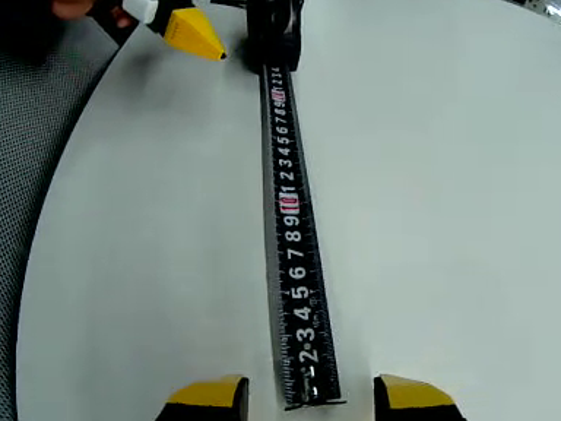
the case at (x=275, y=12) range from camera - 212 mm
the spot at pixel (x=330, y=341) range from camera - 127 mm
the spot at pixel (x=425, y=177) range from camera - 187 mm
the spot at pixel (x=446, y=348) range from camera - 130 mm
